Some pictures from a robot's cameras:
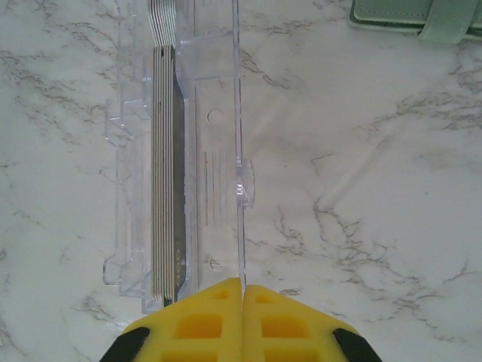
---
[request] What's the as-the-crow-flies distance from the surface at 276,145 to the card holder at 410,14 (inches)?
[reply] 4.2 in
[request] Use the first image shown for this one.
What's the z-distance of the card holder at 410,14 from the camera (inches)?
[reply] 6.7 in
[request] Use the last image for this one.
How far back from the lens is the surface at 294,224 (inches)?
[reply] 7.6 in
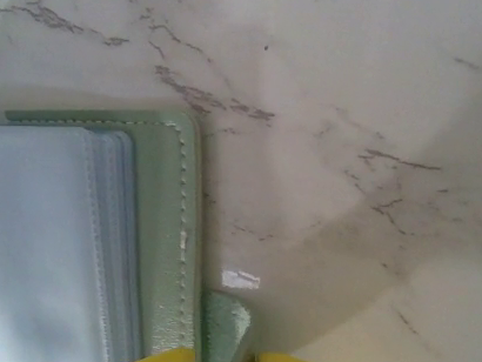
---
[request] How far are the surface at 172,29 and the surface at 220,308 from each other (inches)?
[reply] 2.5 in
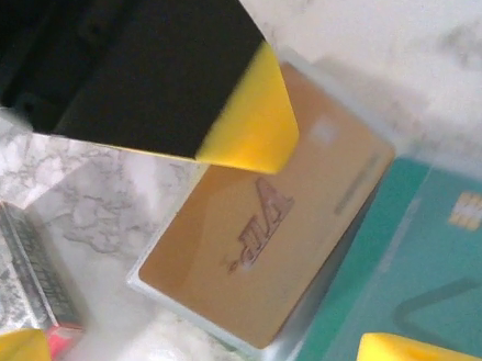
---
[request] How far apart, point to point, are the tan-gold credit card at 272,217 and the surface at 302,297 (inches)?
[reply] 1.2 in
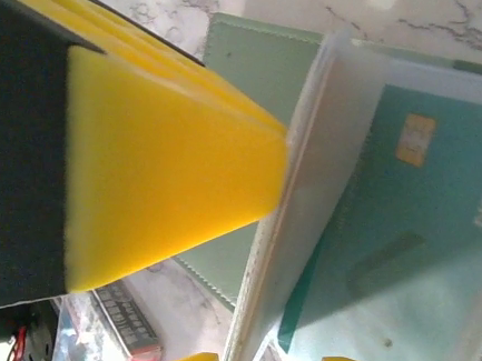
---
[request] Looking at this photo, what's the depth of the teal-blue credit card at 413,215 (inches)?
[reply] 3.9 in
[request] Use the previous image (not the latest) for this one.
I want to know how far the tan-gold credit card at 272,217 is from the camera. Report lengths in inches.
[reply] 5.8 in
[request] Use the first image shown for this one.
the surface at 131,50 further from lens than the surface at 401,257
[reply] yes
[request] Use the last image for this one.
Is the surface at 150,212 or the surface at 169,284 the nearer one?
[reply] the surface at 150,212
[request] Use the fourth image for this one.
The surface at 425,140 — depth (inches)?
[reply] 3.9 in
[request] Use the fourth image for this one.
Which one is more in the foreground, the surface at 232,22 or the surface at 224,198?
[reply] the surface at 224,198
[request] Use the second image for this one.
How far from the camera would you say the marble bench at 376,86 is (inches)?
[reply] 3.3 in
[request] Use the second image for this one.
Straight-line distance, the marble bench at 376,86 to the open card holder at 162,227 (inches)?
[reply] 2.2 in
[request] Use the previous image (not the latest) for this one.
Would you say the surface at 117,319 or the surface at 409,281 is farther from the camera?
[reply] the surface at 117,319
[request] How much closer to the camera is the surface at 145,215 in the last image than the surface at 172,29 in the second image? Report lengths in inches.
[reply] 1.3 in
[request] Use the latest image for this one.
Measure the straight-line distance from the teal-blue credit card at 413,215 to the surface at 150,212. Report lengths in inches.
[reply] 2.5 in
